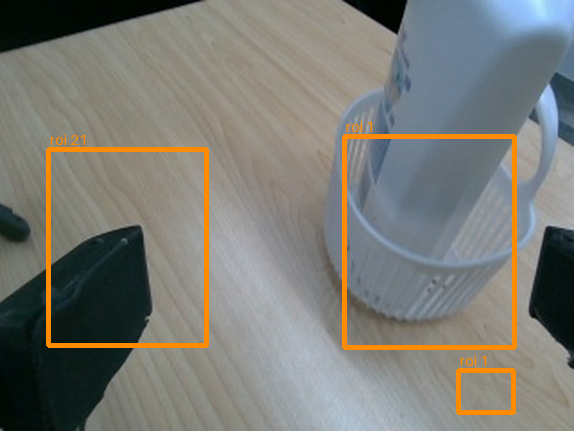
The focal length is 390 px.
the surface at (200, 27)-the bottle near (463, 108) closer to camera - The bottle near (463, 108).
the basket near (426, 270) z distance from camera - 0.184 m.
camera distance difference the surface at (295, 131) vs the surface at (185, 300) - 0.104 m.
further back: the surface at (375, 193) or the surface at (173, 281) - The surface at (173, 281).
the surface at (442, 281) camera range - 0.193 m.
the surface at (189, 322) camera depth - 0.256 m.
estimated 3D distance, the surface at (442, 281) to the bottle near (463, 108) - 0.091 m.
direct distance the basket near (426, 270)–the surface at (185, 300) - 0.161 m.
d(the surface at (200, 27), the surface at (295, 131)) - 0.226 m.
